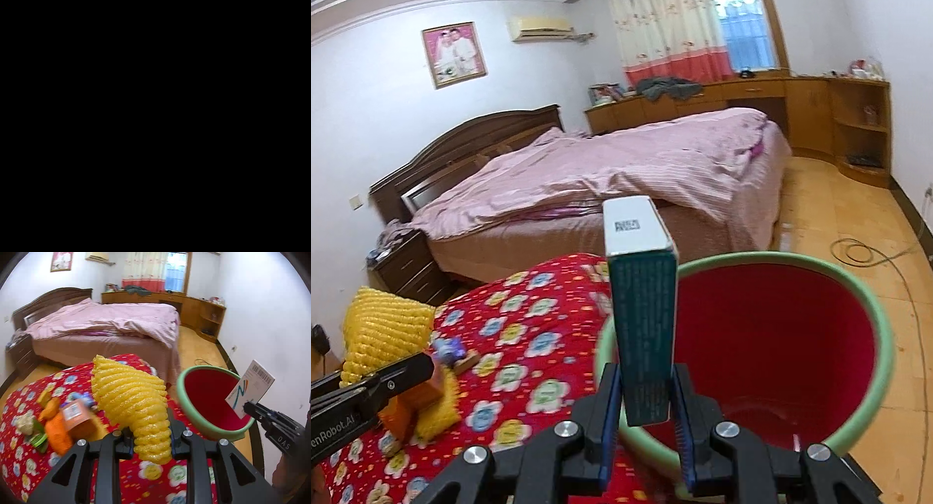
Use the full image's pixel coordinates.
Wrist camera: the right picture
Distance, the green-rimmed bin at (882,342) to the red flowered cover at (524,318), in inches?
14.8 inches.
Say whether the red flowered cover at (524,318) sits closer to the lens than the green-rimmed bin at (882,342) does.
No.
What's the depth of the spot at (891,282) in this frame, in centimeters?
88.5 centimeters.
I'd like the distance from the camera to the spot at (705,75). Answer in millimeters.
2824 millimeters.
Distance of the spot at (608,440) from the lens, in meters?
0.070 meters.
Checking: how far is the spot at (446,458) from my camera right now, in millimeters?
200 millimeters.
